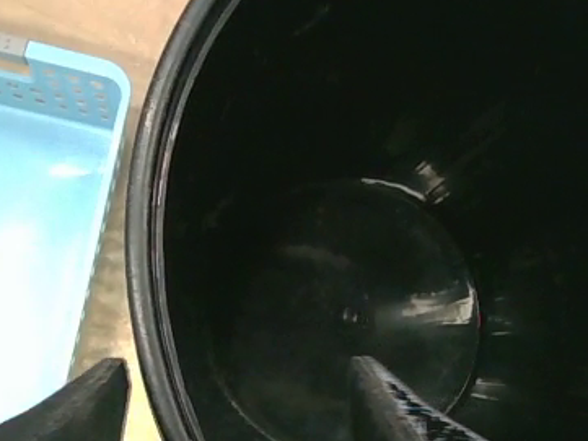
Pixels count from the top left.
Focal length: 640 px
How far is it from the surface at [25, 371] over to the surface at [129, 23]? Use cm.
26.0 centimetres
Find the depth of the surface at [136, 407]. Use cm.
41.8 centimetres
Estimate the camera's range to the surface at [136, 77]. Use cm.
46.5 centimetres
I'm trying to figure out how much farther back the surface at [129, 23] is than the surface at [100, 404]. Any idea? Use cm.
35.5 centimetres
